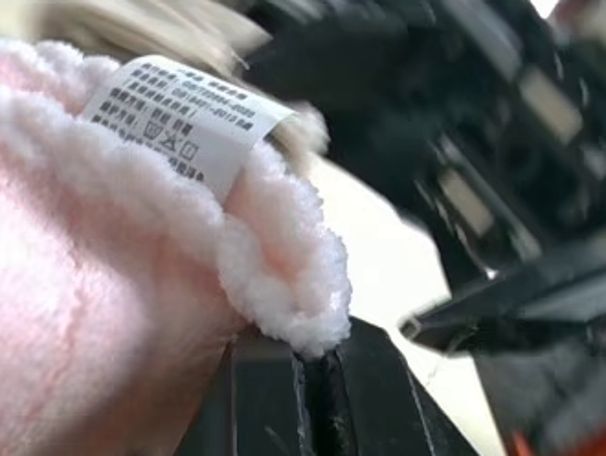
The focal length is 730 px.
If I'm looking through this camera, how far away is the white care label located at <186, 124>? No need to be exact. Its depth is about 99 mm.
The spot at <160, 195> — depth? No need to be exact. Approximately 87 mm.
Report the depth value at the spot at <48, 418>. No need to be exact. About 79 mm from the camera.
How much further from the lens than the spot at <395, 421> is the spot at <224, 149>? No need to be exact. Approximately 28 mm.
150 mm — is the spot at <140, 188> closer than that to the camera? yes
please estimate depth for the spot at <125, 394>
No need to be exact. 84 mm, roughly.
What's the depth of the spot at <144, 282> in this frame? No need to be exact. It's roughly 86 mm from the lens.
